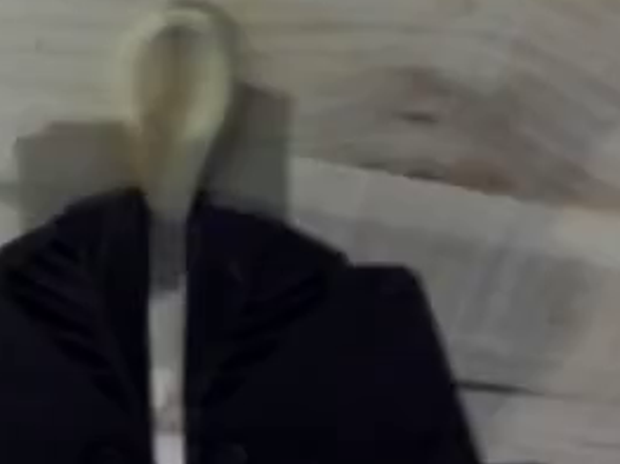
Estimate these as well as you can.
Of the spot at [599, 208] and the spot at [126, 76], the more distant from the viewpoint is the spot at [599, 208].
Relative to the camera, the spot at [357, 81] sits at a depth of 0.197 m.
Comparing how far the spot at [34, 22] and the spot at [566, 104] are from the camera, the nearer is the spot at [34, 22].
